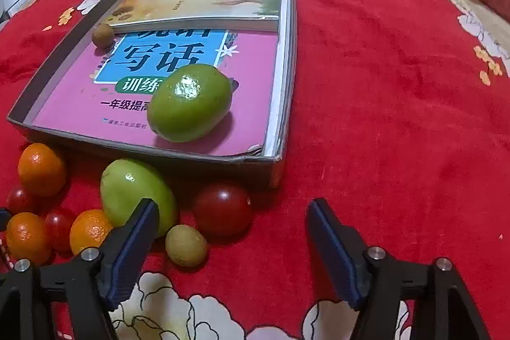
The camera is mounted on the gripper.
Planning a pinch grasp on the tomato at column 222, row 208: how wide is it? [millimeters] 30 mm
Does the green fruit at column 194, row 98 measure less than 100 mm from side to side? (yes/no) yes
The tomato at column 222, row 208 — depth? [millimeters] 125 mm
